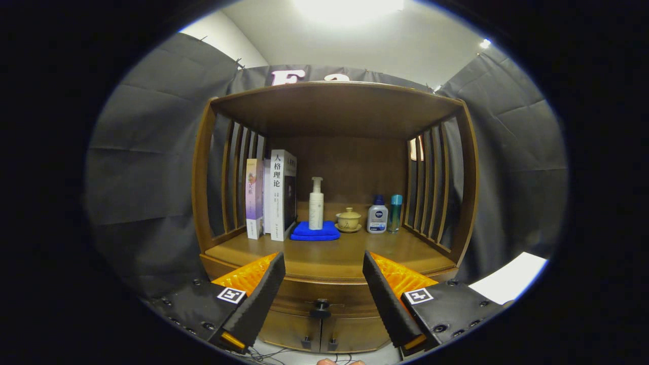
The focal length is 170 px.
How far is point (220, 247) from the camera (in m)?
0.30
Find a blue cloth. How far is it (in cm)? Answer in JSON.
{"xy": [302, 233], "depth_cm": 41.8}
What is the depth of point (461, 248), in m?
0.23
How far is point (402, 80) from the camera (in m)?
1.18
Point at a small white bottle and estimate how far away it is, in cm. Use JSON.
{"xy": [316, 196], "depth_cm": 48.0}
